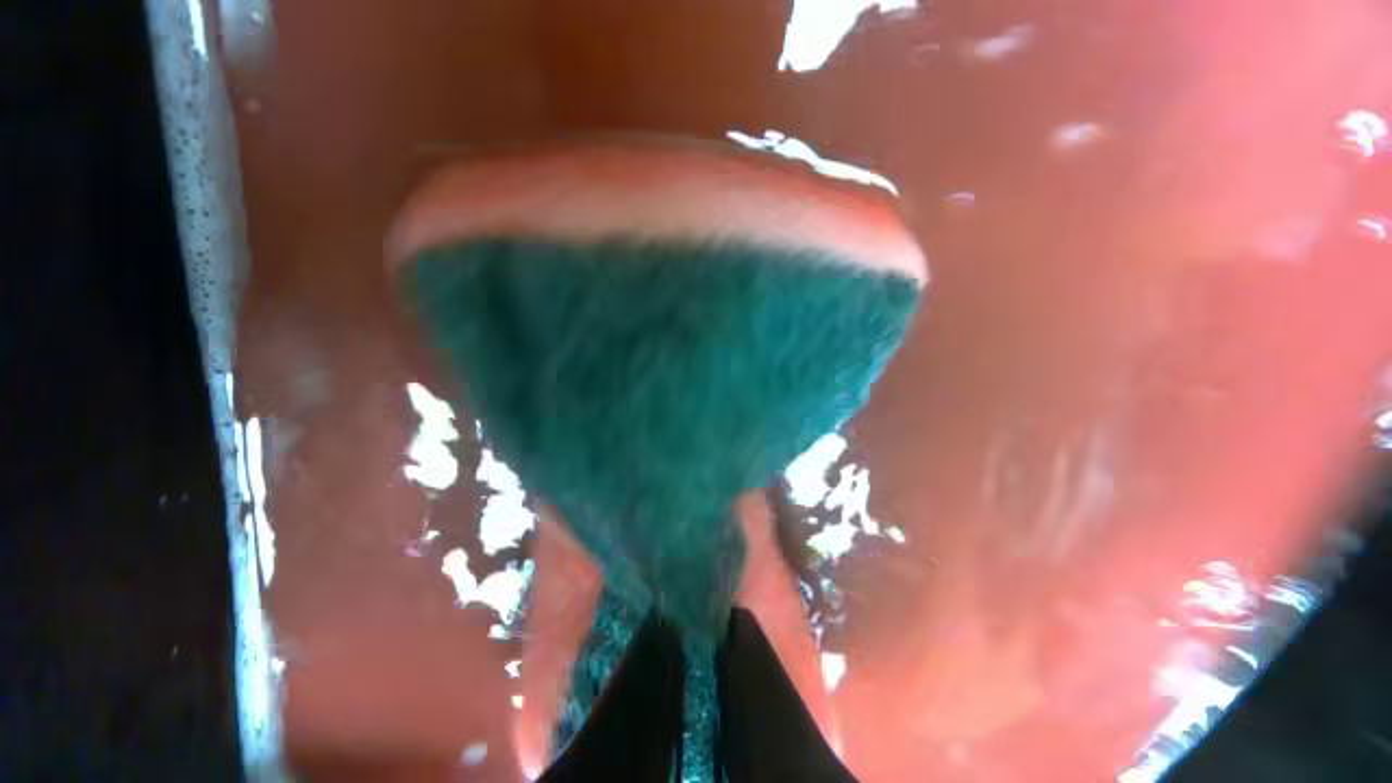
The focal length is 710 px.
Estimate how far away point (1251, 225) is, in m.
0.090
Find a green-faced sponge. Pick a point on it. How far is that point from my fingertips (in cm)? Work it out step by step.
Where the fingertips would meet: at (692, 643), depth ≈ 9.5 cm
Green-faced sponge: at (651, 373), depth ≈ 8.8 cm
Forward = object depth - fingertip depth = 8.8 - 9.5 = -0.7 cm
Right of the fingertips ≈ -0.5 cm
Down from the fingertips ≈ -3.6 cm
Straight-line distance = sqrt(forward^2 + right^2 + down^2) = sqrt((-0.7)^2 + (-0.5)^2 + (-3.6)^2) = 3.7 cm
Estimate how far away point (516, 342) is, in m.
0.087
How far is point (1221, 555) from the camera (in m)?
0.115
